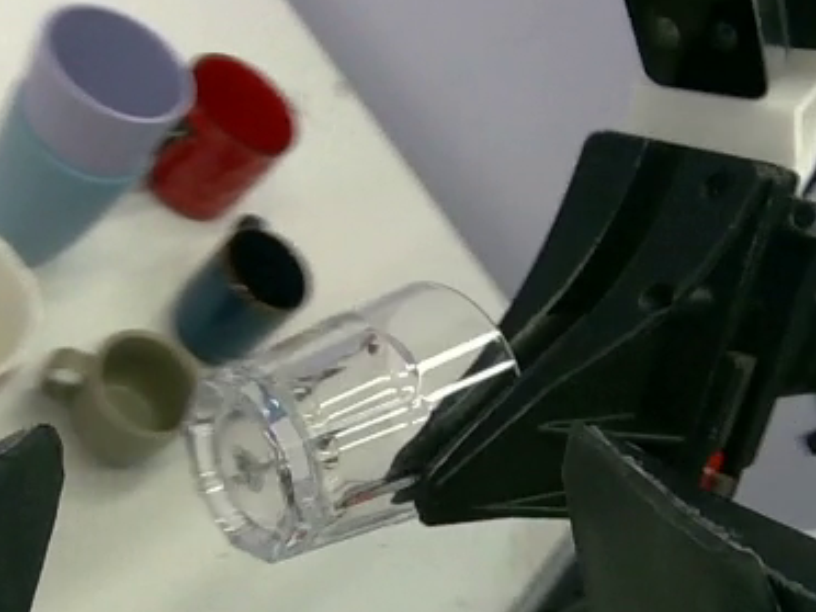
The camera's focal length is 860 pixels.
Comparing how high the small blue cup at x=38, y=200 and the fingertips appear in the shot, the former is higher.
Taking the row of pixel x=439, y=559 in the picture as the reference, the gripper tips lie above it.
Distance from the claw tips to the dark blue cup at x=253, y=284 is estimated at 42.4cm.
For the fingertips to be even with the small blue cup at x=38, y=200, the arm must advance 27.9cm.
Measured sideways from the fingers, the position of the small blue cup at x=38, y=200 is 15.7cm left.
